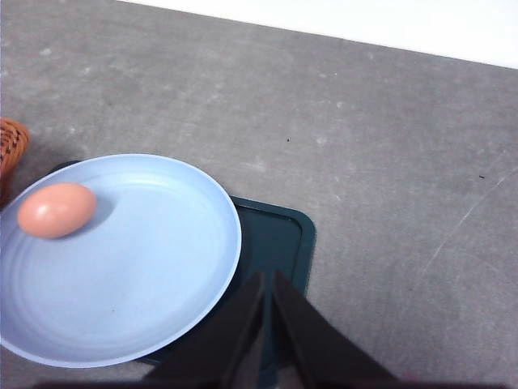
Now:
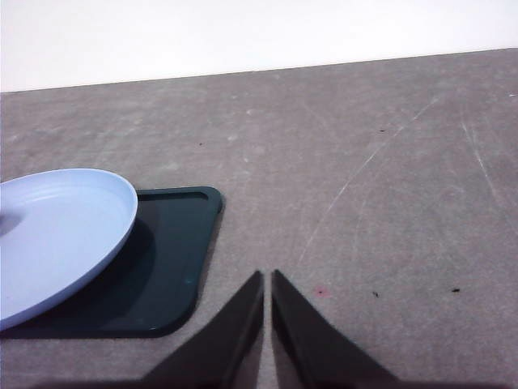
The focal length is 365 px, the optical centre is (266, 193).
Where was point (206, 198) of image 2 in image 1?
[300, 229]
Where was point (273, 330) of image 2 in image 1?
on the gripper
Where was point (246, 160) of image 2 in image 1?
[336, 178]
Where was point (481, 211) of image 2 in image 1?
out of view
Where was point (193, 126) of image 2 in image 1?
[280, 109]
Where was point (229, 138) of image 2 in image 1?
[318, 140]
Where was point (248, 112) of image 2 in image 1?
[338, 104]
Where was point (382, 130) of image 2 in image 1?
[482, 176]
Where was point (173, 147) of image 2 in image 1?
[260, 137]
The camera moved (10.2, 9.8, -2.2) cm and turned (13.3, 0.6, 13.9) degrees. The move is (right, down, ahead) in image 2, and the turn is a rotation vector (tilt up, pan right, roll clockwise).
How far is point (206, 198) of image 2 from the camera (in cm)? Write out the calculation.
Same point in image 1: (300, 229)
Lens distortion: small
Corrected for the turn = (300, 229) rotated by (-13.3, -0.6, -13.9) degrees = (316, 308)
Parallax in x = 316 - 206 = 110 px
Pixels from centre = 316 - 266 = 50 px
Depth = (focal length * move right - pixels from centre * move ahead) / parallax = (365 * 10.2 - 50 * (-2.2)) / 110 = (3723 - (-110)) / 110 = 3833 / 110 = 34.8 cm
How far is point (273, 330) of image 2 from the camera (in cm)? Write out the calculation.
Same point in image 1: it moves with the camera, so can't triangulate
Estimated depth ~ 10.5 cm
